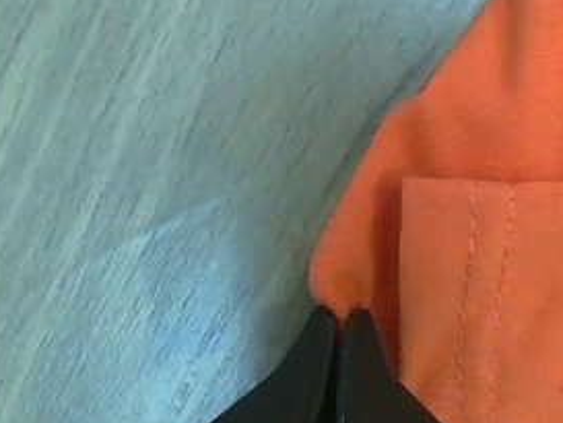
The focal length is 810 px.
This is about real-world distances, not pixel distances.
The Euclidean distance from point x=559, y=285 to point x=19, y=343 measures 10.2 cm.
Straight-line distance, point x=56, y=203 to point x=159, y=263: 2.2 cm.
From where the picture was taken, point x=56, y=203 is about 15.4 cm away.
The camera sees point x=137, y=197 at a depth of 15.3 cm.
